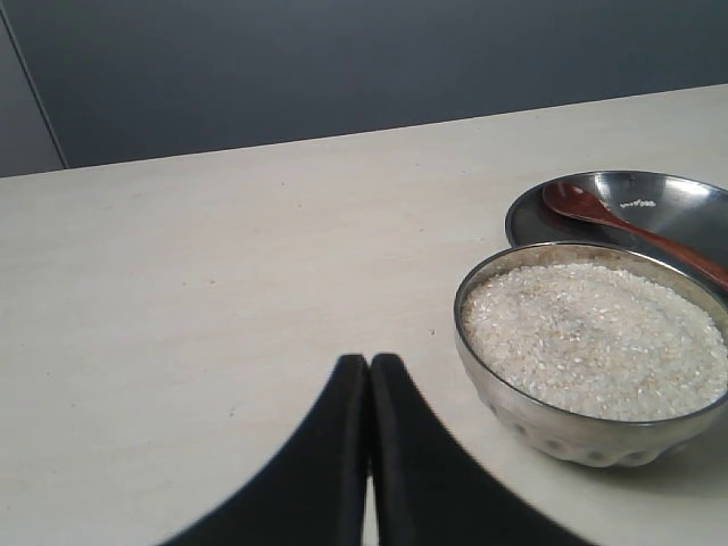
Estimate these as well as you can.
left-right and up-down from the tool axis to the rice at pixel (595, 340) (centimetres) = 11.6 to the right / 7.2 down
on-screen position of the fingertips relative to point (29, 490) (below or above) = above
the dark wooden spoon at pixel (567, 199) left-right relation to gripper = right
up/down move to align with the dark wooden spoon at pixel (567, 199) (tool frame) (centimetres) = 6.3 down
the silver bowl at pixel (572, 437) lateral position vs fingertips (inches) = 3.5 to the right
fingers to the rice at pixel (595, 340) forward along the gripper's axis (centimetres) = 15.0
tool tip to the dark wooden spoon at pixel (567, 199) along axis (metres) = 0.378
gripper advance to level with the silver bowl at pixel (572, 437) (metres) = 0.100
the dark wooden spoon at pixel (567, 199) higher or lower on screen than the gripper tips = higher
